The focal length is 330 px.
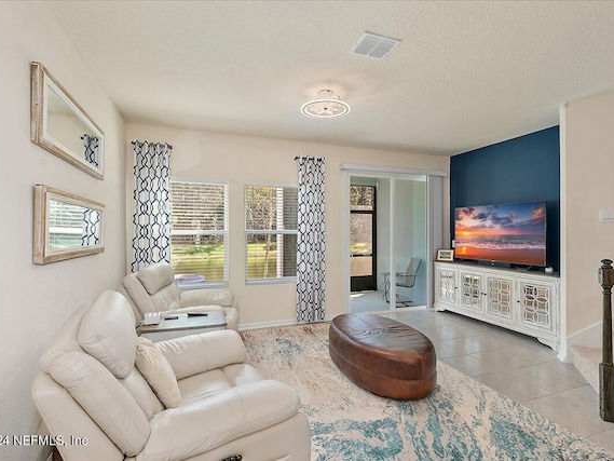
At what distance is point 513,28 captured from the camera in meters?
2.10

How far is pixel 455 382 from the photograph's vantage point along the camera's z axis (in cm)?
290

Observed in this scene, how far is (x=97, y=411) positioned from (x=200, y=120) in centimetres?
341

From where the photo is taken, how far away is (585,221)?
3263mm

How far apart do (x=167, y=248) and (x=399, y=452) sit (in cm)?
333

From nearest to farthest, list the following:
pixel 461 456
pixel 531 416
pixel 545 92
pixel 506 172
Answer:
pixel 461 456 < pixel 531 416 < pixel 545 92 < pixel 506 172

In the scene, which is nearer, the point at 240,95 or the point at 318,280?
the point at 240,95

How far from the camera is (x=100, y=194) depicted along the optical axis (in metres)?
2.92

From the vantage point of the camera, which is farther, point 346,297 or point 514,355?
point 346,297

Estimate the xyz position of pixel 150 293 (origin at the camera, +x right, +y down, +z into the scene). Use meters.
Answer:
(-1.53, 0.61, 3.26)

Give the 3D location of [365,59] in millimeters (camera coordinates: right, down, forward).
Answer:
(448, -1306, 2514)

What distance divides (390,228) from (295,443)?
4.31m

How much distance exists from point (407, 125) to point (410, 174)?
1504mm

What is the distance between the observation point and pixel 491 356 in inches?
139

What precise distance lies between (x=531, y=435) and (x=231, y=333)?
7.03ft

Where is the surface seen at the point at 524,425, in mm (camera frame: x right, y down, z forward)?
(1525, 1365, 2267)

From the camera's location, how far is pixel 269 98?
10.8 ft

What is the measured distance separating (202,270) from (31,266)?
2719 millimetres

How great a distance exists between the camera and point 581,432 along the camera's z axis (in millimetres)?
2190

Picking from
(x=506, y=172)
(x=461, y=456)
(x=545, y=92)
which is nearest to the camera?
(x=461, y=456)

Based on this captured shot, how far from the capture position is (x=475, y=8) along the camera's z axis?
1.91 meters

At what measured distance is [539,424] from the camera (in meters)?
2.27

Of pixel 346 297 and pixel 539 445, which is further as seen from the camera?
pixel 346 297
